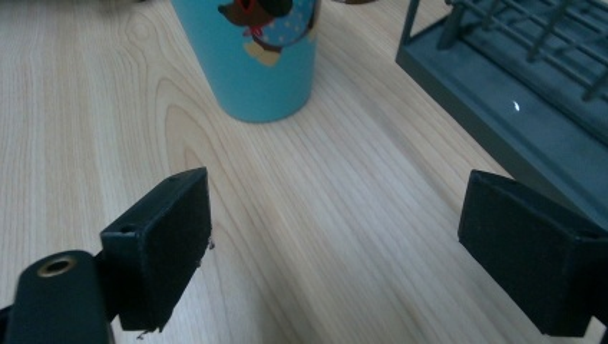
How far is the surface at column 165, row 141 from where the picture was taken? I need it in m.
0.176 metres.
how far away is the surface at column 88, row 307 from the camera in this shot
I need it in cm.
4.9 centimetres.
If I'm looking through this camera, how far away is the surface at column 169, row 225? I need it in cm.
7.0 centimetres.
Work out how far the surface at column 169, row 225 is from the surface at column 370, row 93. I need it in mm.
156 millimetres.
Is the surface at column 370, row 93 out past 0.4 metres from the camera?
Nope.
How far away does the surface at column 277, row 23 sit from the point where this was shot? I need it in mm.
131 millimetres.
